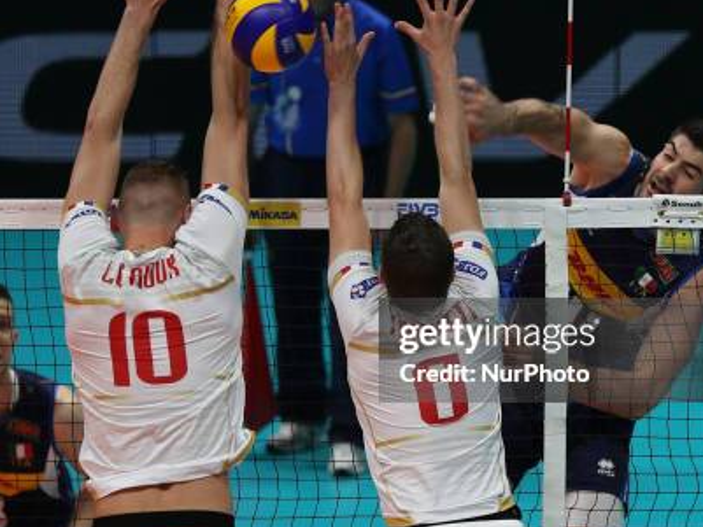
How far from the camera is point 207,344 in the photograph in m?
12.9

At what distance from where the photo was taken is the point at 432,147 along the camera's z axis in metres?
32.7

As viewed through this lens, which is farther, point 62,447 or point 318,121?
point 318,121

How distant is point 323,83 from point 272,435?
8.89ft

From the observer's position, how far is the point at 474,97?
14843 mm

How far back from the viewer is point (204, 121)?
32.0m

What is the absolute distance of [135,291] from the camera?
12825mm

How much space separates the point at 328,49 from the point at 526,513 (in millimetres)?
6207

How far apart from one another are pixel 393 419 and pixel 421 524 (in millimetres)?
382

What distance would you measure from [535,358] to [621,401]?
64cm

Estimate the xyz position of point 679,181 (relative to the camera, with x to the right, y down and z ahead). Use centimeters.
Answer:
(141, -35, 1581)

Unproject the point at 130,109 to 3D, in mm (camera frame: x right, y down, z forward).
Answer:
(-1918, -1340, 31818)

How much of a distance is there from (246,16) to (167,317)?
50.8 inches

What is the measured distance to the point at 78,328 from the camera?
1292 centimetres

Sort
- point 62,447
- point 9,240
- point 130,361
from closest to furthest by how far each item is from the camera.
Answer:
point 130,361
point 62,447
point 9,240

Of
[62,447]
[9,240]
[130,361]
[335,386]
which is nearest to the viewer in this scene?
[130,361]

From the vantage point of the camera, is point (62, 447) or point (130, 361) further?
point (62, 447)

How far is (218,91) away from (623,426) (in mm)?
2762

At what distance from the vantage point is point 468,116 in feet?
48.9

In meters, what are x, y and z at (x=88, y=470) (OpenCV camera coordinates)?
(-0.94, 0.74, 13.07)

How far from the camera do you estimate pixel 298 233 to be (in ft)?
69.2

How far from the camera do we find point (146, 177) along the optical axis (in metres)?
13.3

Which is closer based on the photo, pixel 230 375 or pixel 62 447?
pixel 230 375
